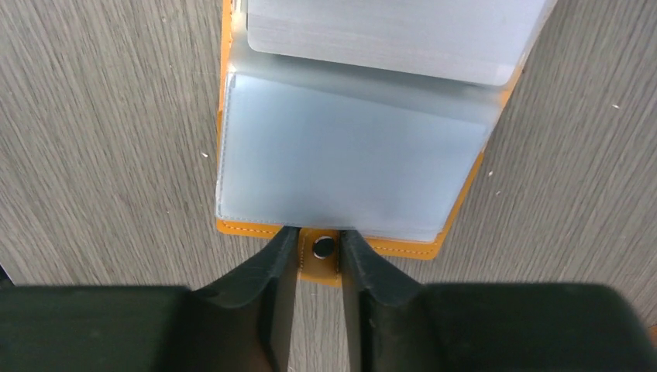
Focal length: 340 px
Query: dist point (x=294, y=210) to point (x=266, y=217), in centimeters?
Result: 1.1 cm
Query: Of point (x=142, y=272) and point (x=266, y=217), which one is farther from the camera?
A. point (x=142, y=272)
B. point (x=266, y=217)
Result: A
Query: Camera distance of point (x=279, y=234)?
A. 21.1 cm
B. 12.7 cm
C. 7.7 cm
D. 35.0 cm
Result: B
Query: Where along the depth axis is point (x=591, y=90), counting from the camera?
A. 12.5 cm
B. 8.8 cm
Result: A
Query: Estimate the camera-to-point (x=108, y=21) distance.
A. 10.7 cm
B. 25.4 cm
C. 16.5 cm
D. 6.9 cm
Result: A
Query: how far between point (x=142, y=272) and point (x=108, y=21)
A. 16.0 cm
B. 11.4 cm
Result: B
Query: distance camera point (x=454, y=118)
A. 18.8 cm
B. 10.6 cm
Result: B
